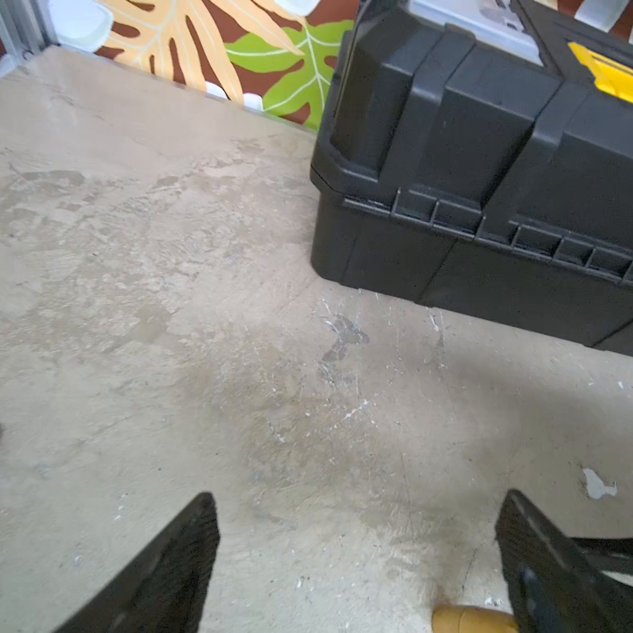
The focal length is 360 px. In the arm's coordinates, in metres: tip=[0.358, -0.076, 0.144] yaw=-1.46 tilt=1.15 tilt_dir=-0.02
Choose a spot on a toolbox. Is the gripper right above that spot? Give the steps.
Toolbox: at (565, 190)
Going straight down, the gripper lands at: (294, 558)
Offset right in the image ≈ 0.126 m
Offset up in the image ≈ 0.170 m
Image right, in the arm's axes = (cos(yaw), sin(yaw)) = (cos(-1.46), sin(-1.46)) = (0.111, -0.994)
Image up, in the arm's axes = (-sin(yaw), cos(yaw)) = (0.994, 0.111)
Move = offset right × image right + offset up × image up = 0.126 × (0.111, -0.994) + 0.170 × (0.994, 0.111) = (0.183, -0.106) m
Goal = tip + move = (0.358, -0.076) + (0.183, -0.106) = (0.541, -0.182) m
Distance to move = √(0.183² + (-0.106)²) = 0.211 m
Lined up (within 0.02 m)? 0.211 ≥ 0.02, so no
